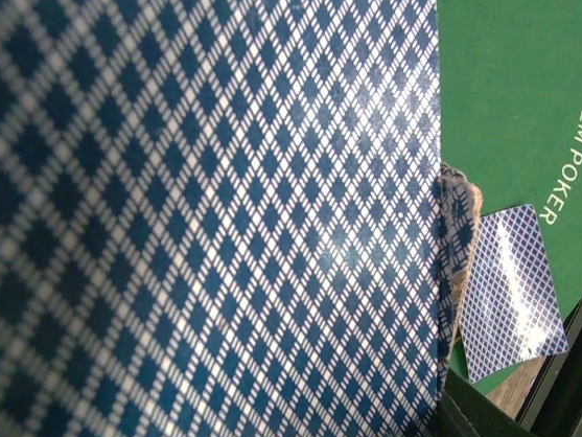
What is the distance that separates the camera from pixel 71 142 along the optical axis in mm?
34

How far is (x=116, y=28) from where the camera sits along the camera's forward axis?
3.6 cm

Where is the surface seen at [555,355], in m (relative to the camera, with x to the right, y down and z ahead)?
(0.157, 0.082, 0.235)

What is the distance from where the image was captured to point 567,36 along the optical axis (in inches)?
8.99

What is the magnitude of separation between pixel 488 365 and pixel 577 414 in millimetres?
73

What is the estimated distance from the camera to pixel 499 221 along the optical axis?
0.718ft

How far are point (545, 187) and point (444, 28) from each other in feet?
0.35

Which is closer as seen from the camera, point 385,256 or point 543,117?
point 385,256

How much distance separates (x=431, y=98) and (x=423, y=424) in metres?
0.05

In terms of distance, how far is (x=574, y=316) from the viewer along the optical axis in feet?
0.78

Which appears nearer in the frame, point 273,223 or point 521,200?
point 273,223

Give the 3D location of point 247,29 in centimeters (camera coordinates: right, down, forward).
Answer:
(-0.4, -1.9, 4.2)

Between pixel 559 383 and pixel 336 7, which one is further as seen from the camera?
pixel 559 383

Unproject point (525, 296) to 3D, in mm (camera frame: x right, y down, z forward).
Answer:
(130, 43, 220)

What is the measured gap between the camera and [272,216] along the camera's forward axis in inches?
1.73

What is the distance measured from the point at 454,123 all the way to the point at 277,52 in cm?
19.8

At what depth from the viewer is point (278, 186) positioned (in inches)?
1.74

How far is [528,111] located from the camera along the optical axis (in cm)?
22.4

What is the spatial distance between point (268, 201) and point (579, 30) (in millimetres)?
274

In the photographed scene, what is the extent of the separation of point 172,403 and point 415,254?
0.03 m

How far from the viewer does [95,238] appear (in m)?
0.04
